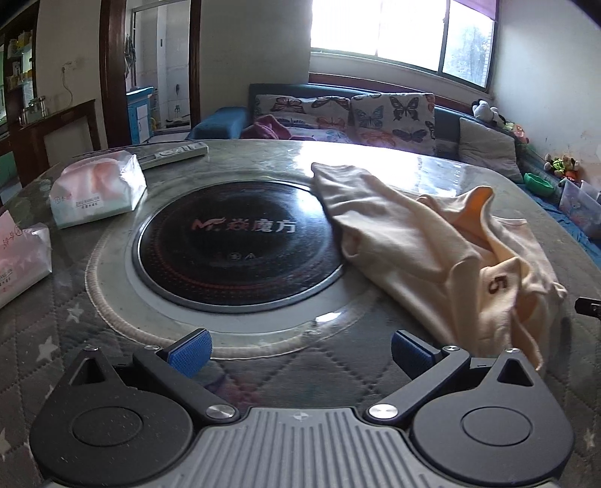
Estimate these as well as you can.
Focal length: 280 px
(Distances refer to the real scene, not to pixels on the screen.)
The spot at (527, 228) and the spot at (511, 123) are 2.51 metres apart.
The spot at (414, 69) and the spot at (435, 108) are 0.82 metres apart.
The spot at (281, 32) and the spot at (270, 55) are 0.20 metres apart.
